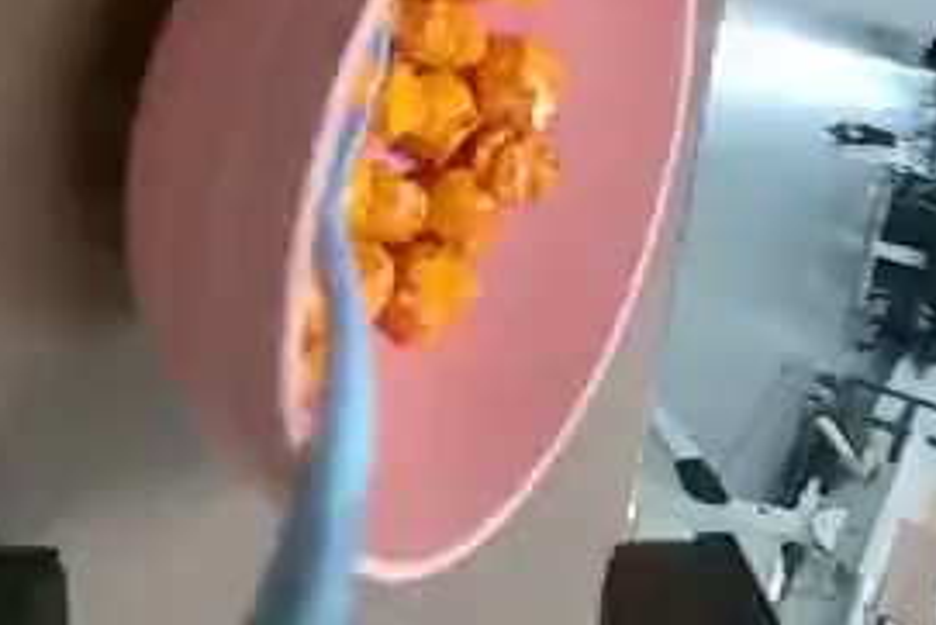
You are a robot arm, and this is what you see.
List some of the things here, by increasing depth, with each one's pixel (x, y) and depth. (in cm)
orange popcorn: [374, 267]; 25.7 cm
orange popcorn: [402, 112]; 25.7 cm
orange popcorn: [385, 205]; 25.8 cm
orange popcorn: [436, 281]; 26.5 cm
orange popcorn: [450, 112]; 26.7 cm
orange popcorn: [516, 81]; 26.7 cm
orange popcorn: [461, 212]; 26.9 cm
orange popcorn: [509, 164]; 27.0 cm

